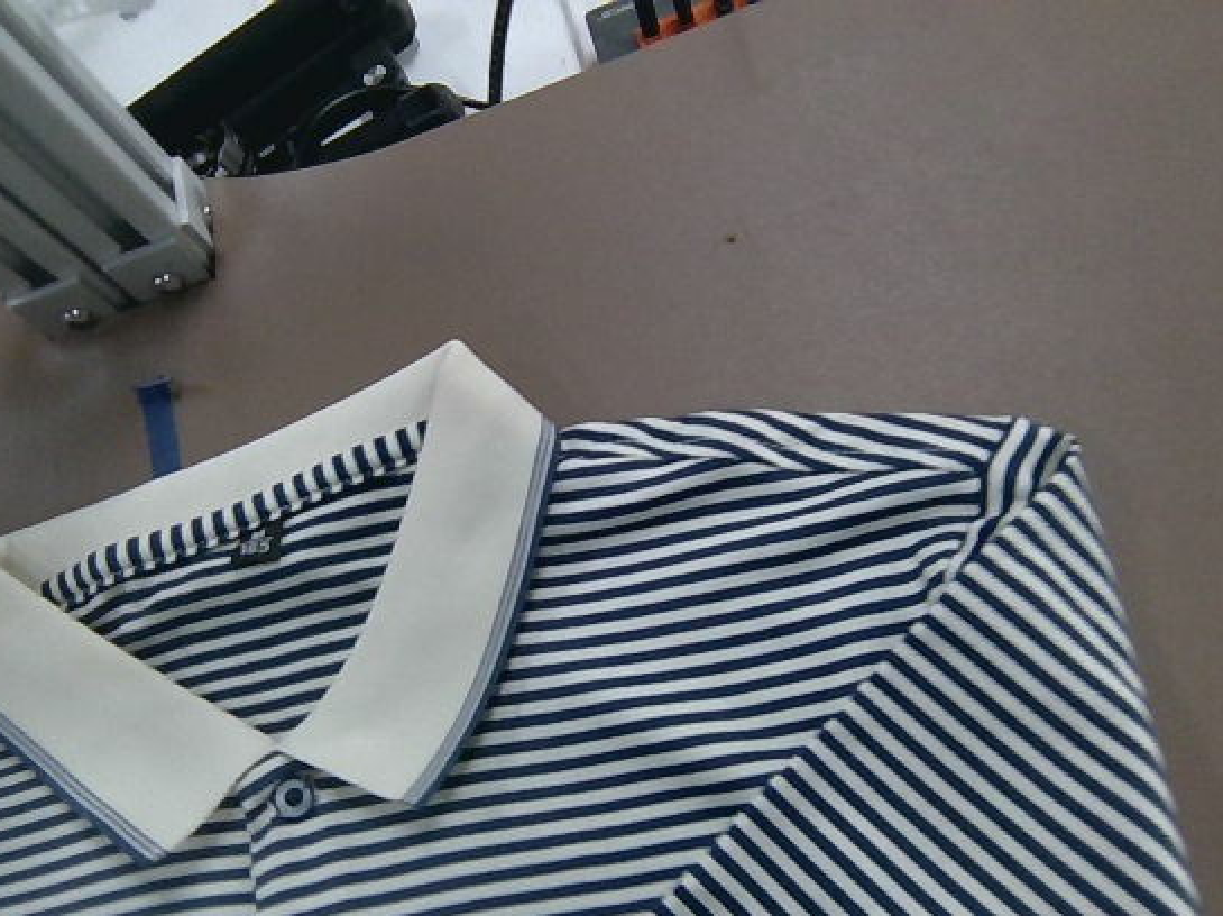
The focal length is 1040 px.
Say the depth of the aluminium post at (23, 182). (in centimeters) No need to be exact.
29 cm

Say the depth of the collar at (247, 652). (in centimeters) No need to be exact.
30 cm

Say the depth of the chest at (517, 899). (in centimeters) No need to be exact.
26 cm

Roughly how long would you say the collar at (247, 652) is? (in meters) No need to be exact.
0.16 m

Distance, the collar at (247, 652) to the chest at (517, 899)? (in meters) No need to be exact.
0.11 m

